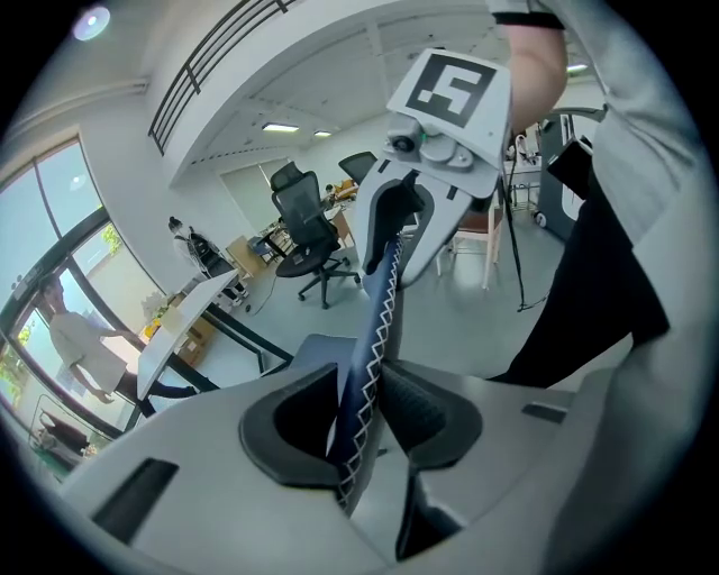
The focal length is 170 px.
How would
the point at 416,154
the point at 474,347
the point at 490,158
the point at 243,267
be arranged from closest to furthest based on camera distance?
the point at 490,158
the point at 416,154
the point at 474,347
the point at 243,267

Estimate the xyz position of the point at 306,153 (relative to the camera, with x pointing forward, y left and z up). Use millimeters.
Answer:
(4821, 1745, 4464)

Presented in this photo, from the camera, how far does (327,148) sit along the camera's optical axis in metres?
4.60

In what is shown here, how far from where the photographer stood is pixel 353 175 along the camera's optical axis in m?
1.16

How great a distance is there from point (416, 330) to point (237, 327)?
1066mm

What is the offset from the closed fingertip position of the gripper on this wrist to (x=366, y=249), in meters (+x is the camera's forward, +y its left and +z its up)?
(0.051, -0.001, 0.086)

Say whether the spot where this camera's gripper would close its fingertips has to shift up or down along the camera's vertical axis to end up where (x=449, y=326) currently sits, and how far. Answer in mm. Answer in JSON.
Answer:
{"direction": "down", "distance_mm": 208}

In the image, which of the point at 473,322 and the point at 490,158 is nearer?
the point at 490,158

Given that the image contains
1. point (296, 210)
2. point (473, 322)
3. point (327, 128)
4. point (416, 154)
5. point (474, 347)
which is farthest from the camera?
point (327, 128)

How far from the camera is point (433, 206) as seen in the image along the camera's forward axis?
0.407 ft

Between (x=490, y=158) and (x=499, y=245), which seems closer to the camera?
(x=490, y=158)

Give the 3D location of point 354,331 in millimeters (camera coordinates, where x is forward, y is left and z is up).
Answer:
(1183, 20, -348)

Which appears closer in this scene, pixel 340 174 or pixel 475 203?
pixel 475 203

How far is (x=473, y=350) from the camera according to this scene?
775 millimetres

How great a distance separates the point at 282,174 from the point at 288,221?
44.2cm

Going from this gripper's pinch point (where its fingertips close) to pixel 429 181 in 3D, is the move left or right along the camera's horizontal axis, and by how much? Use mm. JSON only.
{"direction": "right", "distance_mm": 53}

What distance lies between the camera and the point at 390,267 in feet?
0.47

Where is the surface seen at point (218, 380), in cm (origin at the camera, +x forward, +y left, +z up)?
(126.7, 138.1, -96.7)

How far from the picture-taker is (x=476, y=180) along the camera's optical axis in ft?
0.34

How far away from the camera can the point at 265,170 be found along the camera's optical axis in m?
4.24

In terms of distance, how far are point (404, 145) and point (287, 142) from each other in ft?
21.16

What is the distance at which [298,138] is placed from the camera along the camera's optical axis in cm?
438.4

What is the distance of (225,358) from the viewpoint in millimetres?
1480

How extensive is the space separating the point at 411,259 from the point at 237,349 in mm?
2049

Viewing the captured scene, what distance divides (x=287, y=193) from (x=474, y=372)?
190.5cm

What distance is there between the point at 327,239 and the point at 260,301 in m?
1.42

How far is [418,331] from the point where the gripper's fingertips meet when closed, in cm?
99.9
